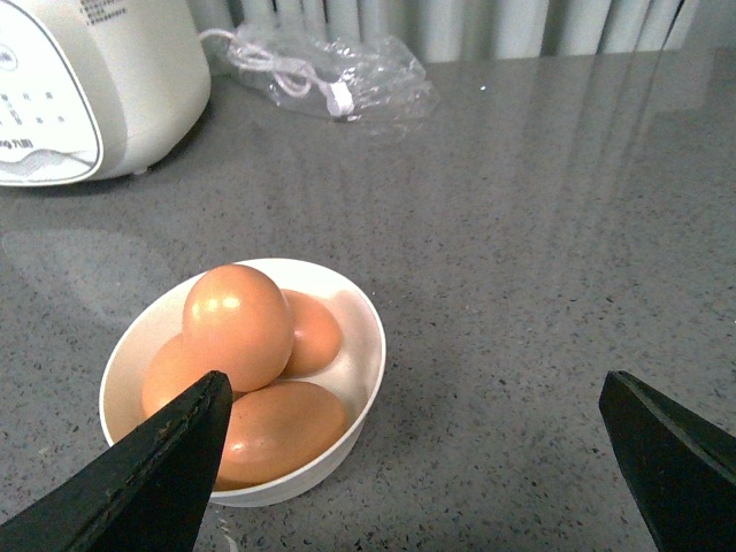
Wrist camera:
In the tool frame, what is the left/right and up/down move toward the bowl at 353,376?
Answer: left by 1 in, then down by 3 in
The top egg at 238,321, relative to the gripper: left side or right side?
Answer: left
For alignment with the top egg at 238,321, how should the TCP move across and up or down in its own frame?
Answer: left by 2 in, then down by 1 in
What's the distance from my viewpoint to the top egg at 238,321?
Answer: 7 in
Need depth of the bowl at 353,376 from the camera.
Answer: 9 in
